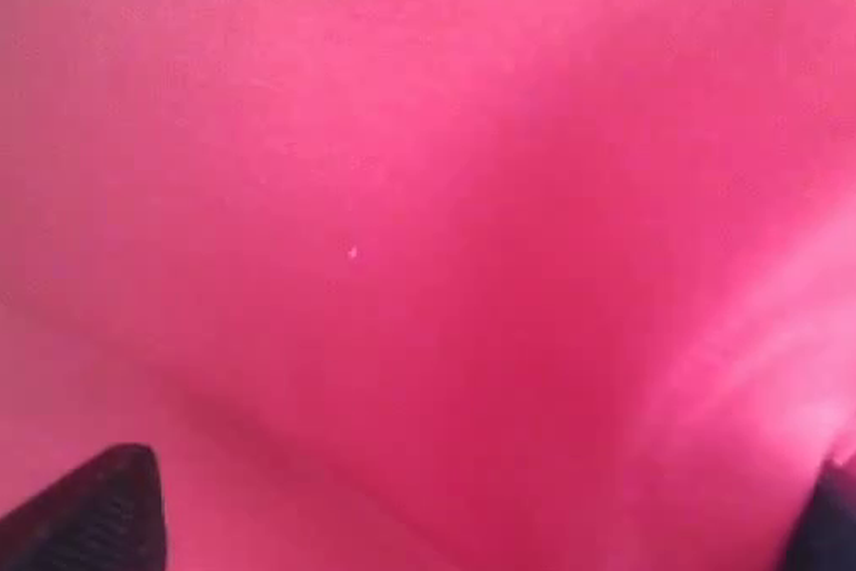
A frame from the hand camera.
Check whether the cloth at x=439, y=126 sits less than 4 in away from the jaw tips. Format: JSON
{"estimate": true}
